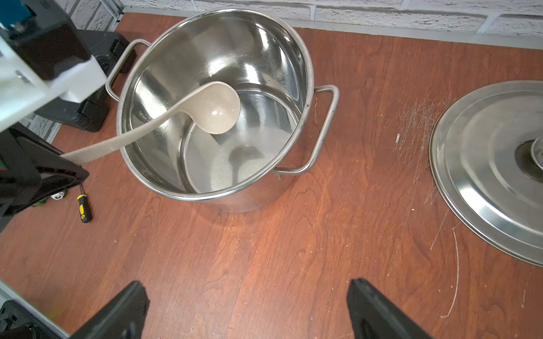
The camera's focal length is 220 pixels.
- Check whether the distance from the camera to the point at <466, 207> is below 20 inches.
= yes
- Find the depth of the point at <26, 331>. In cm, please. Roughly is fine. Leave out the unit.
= 35
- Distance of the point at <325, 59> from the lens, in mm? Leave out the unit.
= 459
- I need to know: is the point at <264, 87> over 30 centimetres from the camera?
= yes
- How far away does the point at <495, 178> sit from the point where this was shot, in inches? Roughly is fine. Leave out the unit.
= 14
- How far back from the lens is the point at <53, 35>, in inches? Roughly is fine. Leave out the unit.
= 4
